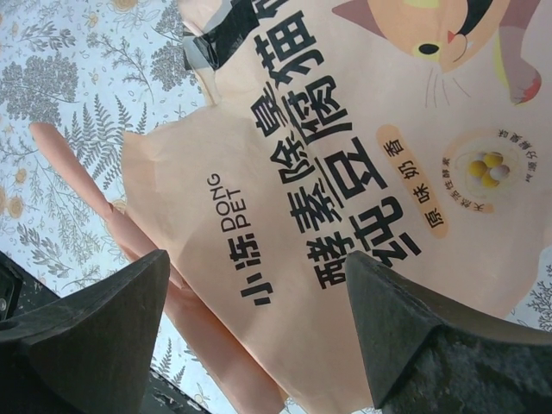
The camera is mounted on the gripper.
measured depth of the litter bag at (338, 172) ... 174 mm
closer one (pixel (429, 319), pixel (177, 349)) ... pixel (429, 319)
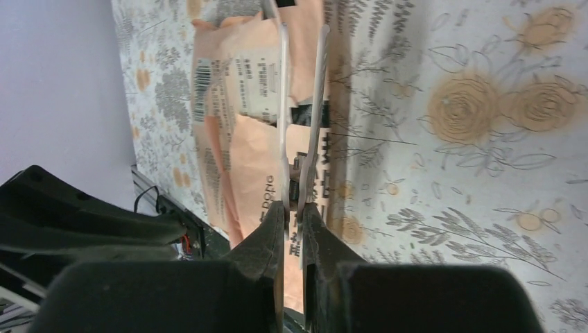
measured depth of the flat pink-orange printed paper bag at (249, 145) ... 292 mm
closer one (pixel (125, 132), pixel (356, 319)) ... pixel (356, 319)
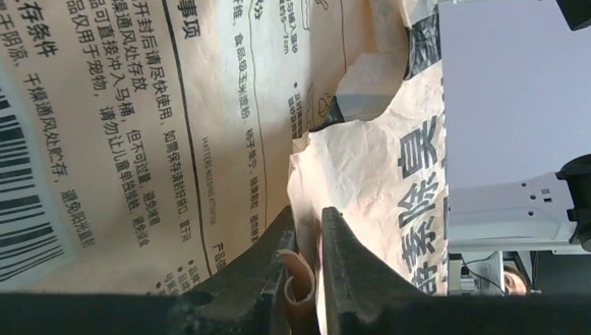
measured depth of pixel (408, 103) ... 161 mm
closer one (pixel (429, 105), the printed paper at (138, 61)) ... the printed paper at (138, 61)
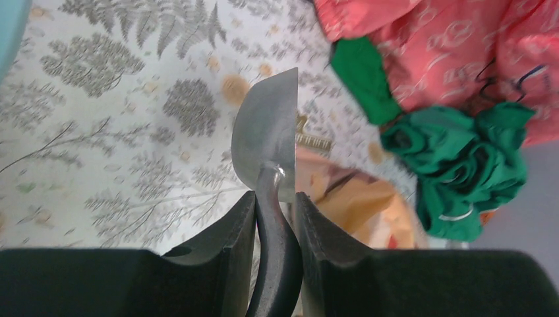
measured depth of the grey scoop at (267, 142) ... 151 mm
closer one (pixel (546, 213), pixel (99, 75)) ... pixel (99, 75)
